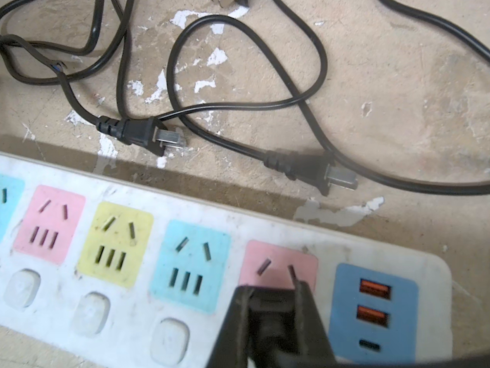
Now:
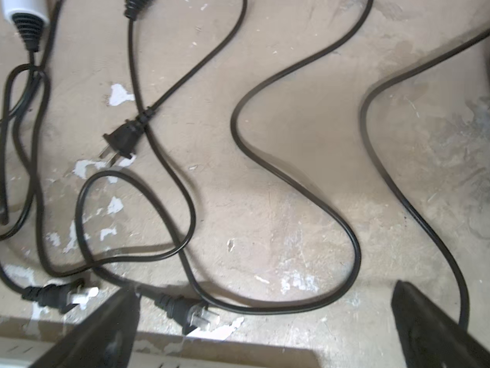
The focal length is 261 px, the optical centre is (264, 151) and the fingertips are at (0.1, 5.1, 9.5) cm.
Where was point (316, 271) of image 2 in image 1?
out of view
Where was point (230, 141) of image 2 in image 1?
out of view
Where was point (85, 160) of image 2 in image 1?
[187, 11]
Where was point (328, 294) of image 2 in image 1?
out of view
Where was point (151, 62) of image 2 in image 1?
out of view
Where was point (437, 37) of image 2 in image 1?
out of view
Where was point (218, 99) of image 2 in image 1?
out of view
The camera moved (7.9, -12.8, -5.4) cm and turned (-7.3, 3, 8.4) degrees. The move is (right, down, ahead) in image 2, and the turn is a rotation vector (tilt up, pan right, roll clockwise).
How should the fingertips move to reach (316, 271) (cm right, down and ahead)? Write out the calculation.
Match in image 1: out of view, so can't triangulate
Depth by eye ≈ 20.8 cm
Right of the camera ≈ 4.2 cm
Down from the camera ≈ 8.9 cm
From the fingertips = (right, down, depth) - fingertips = (4.2, 8.9, 20.8) - (0.1, 5.1, 9.5) = (4.1, 3.8, 11.3) cm
Between the fingers? no
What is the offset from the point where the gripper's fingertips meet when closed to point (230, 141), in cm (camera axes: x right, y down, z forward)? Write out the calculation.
Match in image 1: out of view, so can't triangulate
Depth by eye ≈ 23.2 cm
Right of the camera = (x - centre x) × depth / focal length = (230 - 264) × 23.2 / 261 = -3.0 cm
Down from the camera = (y - centre y) × depth / focal length = (141 - 151) × 23.2 / 261 = -0.9 cm
From the fingertips = (right, down, depth) - fingertips = (-3.0, -0.9, 23.2) - (0.1, 5.1, 9.5) = (-3.1, -6.0, 13.7) cm
Between the fingers? no
